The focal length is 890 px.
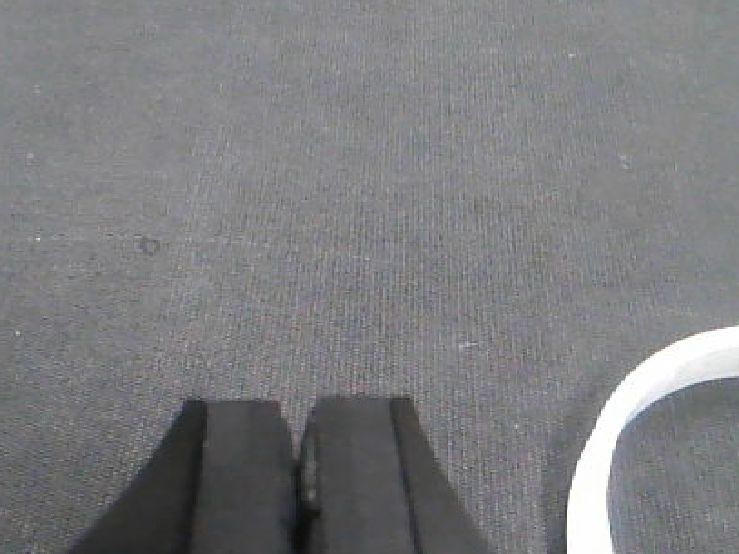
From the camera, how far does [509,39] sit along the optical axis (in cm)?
47.4

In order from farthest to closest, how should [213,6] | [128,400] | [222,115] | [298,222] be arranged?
[213,6] → [222,115] → [298,222] → [128,400]

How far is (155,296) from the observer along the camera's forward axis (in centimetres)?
35.1

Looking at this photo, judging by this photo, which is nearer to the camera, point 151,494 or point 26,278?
point 151,494

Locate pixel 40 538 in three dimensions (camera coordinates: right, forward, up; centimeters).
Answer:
(-10.6, 28.9, -8.4)

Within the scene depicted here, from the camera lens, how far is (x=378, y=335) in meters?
0.35

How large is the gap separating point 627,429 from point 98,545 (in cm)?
28.2

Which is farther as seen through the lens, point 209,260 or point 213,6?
point 213,6

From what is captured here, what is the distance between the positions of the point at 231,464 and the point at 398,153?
0.33 metres

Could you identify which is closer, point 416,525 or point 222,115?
point 416,525

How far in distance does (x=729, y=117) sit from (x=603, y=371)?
171mm

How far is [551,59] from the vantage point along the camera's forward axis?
465 millimetres

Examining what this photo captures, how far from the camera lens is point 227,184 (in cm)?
39.2

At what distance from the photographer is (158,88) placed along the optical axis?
427 mm

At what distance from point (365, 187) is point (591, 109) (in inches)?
4.87

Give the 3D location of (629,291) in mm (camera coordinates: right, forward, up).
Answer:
(103, 375, -5)

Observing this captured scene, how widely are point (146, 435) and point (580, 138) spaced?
243mm

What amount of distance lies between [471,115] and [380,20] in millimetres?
84

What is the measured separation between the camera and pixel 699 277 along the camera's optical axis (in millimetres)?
383

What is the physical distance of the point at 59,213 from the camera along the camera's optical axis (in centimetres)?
37.3

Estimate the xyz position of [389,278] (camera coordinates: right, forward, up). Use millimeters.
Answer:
(8, 368, -1)

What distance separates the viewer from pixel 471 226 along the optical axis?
39.0cm

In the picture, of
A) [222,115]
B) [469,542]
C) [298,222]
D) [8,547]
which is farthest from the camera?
[222,115]
